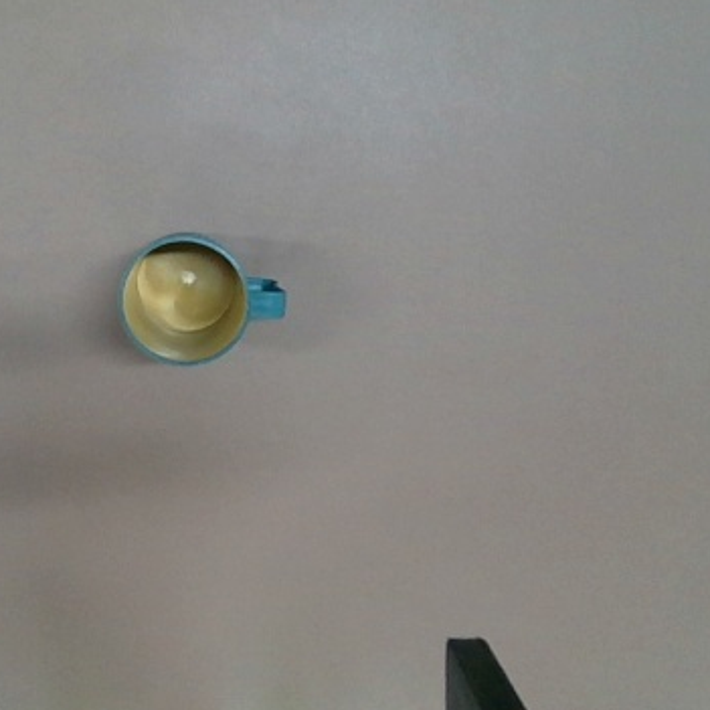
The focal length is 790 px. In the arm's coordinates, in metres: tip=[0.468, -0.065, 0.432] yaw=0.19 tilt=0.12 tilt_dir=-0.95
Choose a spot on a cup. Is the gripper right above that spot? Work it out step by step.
Cup: at (189, 302)
Going straight down, the gripper lands at: (218, 335)
Error right in the picture ≈ -0.021 m
Error up in the picture ≈ 0.018 m
Picture right, in the arm's axes = (cos(yaw), sin(yaw)) = (cos(0.19), sin(0.19)) = (0.982, 0.189)
Picture up, in the arm's axes = (-sin(yaw), cos(yaw)) = (-0.189, 0.982)
Move = error right * picture right + error up * picture up = -0.021 * (0.982, 0.189) + 0.018 * (-0.189, 0.982) = (-0.024, 0.014) m
New position = tip + move = (0.468, -0.065) + (-0.024, 0.014) = (0.444, -0.051) m
Length of the move = sqrt((-0.024)^2 + 0.014^2) = 0.028 m
Lined up (within 0.02 m)? 0.028 >= 0.02, so no
